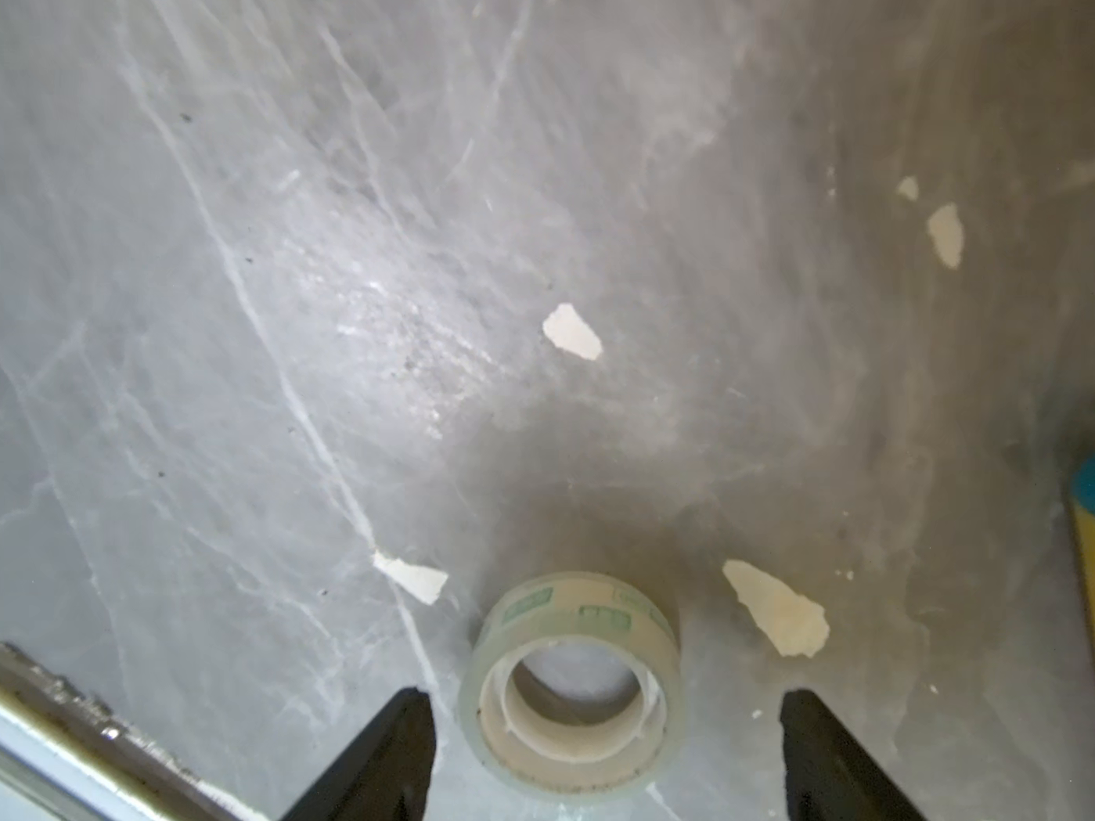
Width-wise, the tape roll comes in at 4.1 cm.
The tape roll is at a depth of 10.6 cm.
